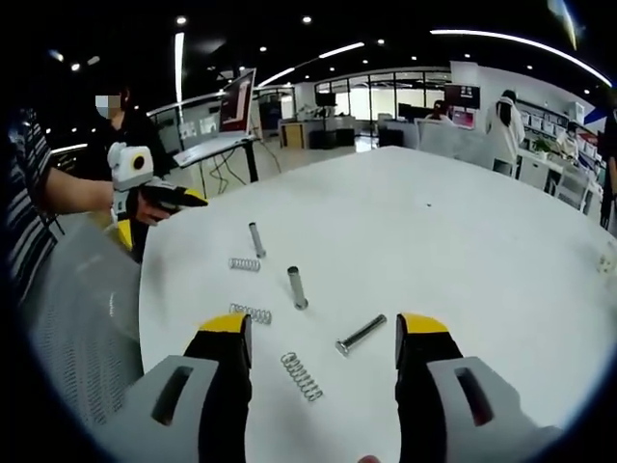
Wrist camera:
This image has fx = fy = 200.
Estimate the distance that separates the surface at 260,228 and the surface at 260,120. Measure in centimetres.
About 589.7 cm
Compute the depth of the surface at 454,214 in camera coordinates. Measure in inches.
About 15.0 in
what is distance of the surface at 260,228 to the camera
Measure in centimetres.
About 39.9 cm
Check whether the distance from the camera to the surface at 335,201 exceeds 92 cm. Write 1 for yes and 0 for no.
0
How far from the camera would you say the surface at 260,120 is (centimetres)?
About 517.3 cm
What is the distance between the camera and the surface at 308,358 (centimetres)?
About 17.3 cm
